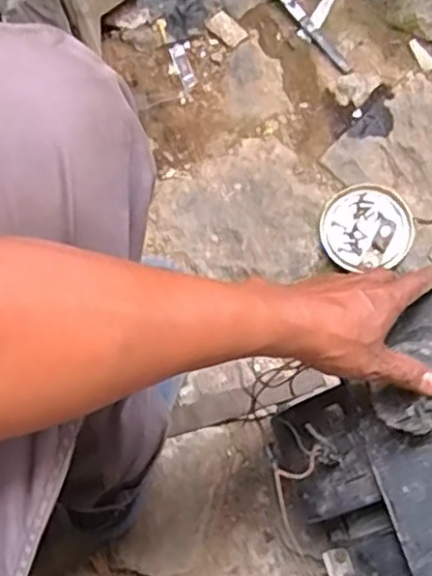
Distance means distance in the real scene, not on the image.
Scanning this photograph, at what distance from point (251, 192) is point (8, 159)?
490 mm

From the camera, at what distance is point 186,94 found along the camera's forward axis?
2.707ft

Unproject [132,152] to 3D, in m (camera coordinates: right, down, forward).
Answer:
(-0.043, -0.071, 0.358)

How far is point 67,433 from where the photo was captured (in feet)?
1.273

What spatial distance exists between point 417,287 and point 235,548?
0.391 m

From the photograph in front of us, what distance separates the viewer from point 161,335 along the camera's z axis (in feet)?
1.112

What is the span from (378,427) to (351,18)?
53.5 centimetres

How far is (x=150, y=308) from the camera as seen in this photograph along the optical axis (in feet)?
1.108

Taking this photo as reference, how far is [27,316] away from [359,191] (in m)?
0.560

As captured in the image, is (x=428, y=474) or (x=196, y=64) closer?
(x=428, y=474)

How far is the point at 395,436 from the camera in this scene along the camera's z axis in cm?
54.2

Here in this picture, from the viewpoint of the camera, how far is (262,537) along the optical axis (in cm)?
73.0

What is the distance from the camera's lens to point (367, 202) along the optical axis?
767mm

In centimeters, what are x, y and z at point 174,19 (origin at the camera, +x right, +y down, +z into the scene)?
(-5.0, -33.1, 83.8)

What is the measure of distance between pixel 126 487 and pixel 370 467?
0.218 meters

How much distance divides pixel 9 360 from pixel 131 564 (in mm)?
507

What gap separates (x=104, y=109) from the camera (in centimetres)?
34.3

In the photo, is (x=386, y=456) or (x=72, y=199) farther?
(x=386, y=456)

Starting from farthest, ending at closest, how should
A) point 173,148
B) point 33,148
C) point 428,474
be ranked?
point 173,148
point 428,474
point 33,148

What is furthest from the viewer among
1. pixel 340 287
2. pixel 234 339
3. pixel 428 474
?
pixel 428 474

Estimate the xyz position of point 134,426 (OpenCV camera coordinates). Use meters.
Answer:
(-0.066, 0.115, 0.573)

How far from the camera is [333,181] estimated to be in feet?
2.584

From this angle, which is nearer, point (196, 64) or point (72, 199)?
point (72, 199)
